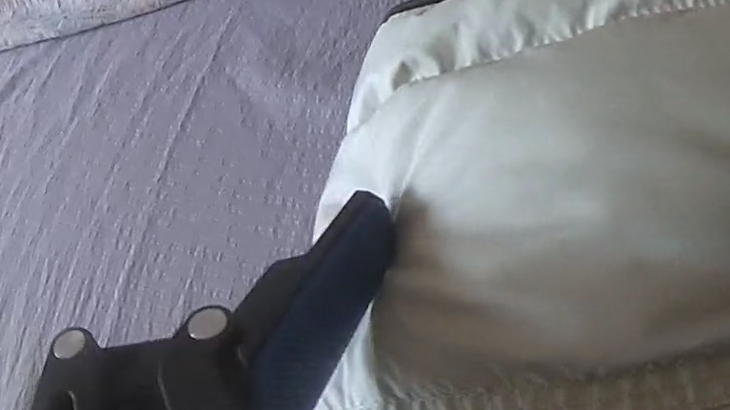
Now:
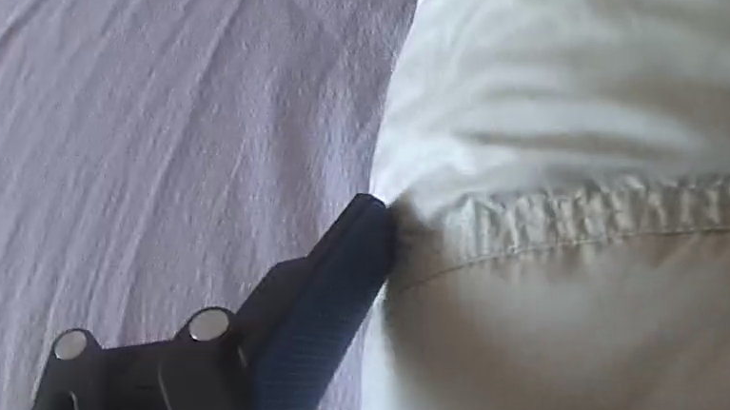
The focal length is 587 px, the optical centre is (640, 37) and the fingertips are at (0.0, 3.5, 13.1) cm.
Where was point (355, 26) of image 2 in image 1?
[303, 125]
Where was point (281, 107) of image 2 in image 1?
[233, 214]
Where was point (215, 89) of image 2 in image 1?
[171, 191]
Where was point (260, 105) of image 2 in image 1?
[213, 210]
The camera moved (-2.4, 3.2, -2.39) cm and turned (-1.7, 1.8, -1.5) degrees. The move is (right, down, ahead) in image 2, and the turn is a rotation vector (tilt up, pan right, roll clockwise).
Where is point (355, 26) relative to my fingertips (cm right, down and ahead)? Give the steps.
Same point in image 1: (303, 125)
Lens distortion: too large to triangulate
Depth ~ 23.8 cm
Right of the camera ~ -12.6 cm
Down from the camera ~ -0.5 cm
From the fingertips = (right, down, depth) - fingertips = (-12.6, -0.5, 23.8) - (0.0, 3.5, 13.1) = (-12.6, -4.0, 10.7) cm
Would the fingertips close on that exact spot? no
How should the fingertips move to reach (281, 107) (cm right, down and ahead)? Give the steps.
Same point in image 1: (233, 214)
Lens distortion: too large to triangulate
Depth ~ 20.4 cm
Right of the camera ~ -14.5 cm
Down from the camera ~ 2.8 cm
From the fingertips = (right, down, depth) - fingertips = (-14.5, 2.8, 20.4) - (0.0, 3.5, 13.1) = (-14.5, -0.7, 7.3) cm
Would the fingertips close on that exact spot? no
